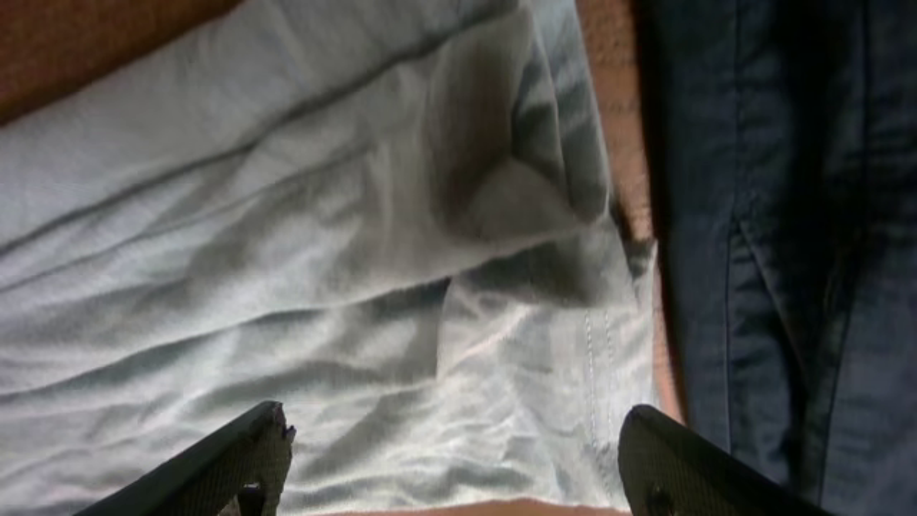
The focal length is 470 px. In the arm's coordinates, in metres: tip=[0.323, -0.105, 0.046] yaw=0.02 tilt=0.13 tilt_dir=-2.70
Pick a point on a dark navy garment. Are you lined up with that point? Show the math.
Dark navy garment: at (781, 78)
Where the gripper would land: (465, 348)
Gap right in the image ≈ 0.063 m
Gap up in the image ≈ 0.063 m
Image right, in the arm's axes = (cos(yaw), sin(yaw)) = (cos(0.02), sin(0.02)) = (1.000, 0.020)
Image up, in the arm's axes = (-sin(yaw), cos(yaw)) = (-0.020, 1.000)
Move = gap right × image right + gap up × image up = 0.063 × (1.000, 0.020) + 0.063 × (-0.020, 1.000) = (0.062, 0.064) m
Goal = tip + move = (0.323, -0.105) + (0.062, 0.064) = (0.385, -0.041) m
Distance to move = √(0.062² + 0.064²) = 0.089 m
Lined up (within 0.02 m)? 0.089 ≥ 0.02, so no
